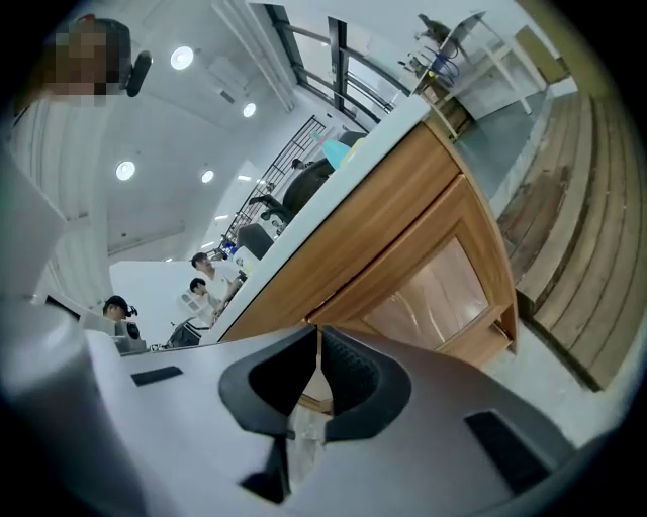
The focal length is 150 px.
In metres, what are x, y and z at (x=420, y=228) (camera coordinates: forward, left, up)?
(0.153, -0.111, 0.027)

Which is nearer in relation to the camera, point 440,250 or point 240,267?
point 440,250

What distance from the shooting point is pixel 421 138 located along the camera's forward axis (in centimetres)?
12.2

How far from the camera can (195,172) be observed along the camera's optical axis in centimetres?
440.1

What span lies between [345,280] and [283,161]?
6839 mm

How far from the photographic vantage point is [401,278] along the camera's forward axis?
17.6 cm

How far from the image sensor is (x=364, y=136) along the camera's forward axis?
41.66 inches

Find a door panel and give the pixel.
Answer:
(430, 294)

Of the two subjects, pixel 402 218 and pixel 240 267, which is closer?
pixel 402 218

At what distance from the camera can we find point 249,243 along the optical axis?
3.056 ft

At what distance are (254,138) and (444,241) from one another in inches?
297.95

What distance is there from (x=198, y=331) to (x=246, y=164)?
652.9 cm

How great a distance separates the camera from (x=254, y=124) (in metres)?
4.764

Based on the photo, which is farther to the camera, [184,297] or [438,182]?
[184,297]

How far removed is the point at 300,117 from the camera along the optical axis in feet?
15.864

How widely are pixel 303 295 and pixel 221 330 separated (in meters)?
0.205

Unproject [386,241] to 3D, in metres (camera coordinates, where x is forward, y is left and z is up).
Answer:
(0.166, -0.075, 0.012)

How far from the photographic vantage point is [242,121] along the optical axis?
431.0cm
